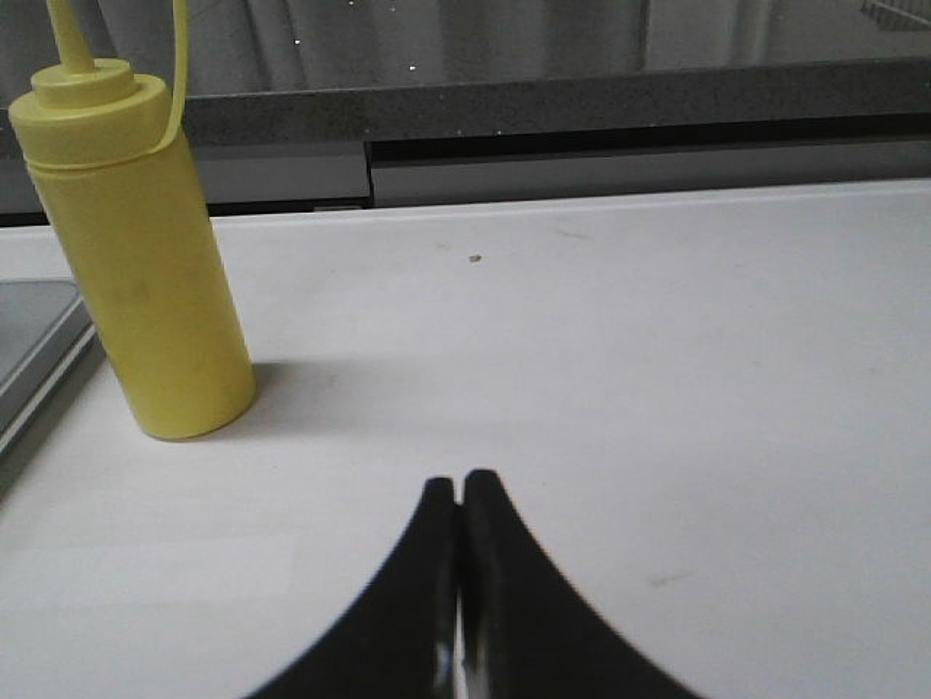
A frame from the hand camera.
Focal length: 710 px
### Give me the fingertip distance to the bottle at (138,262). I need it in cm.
23.4cm in a straight line.

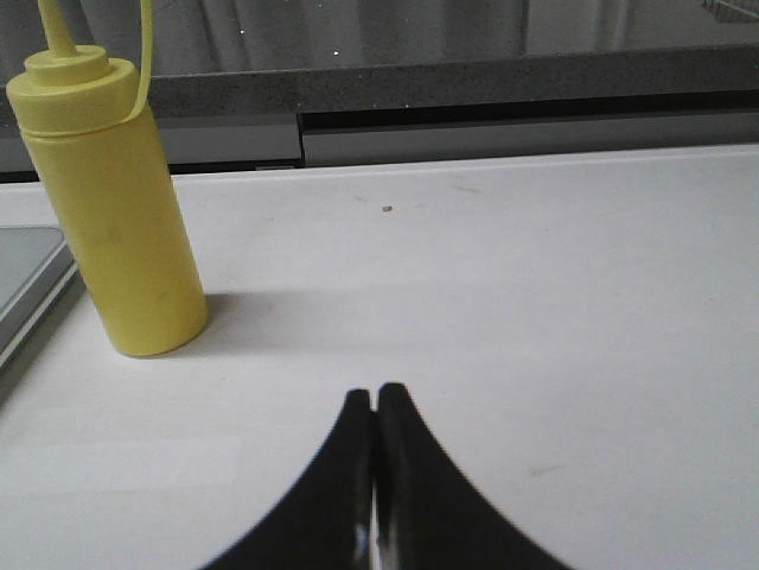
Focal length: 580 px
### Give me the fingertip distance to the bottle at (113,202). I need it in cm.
23.2cm in a straight line.

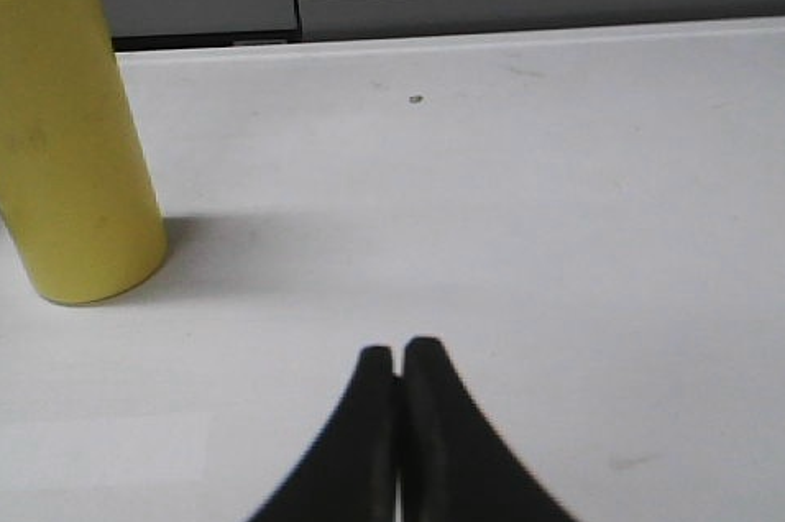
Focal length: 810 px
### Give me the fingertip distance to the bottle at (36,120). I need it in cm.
23.5cm in a straight line.

